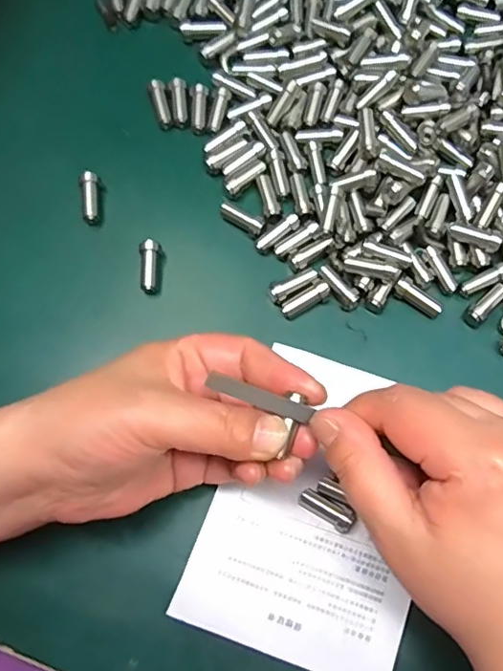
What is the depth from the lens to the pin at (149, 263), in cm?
29.5
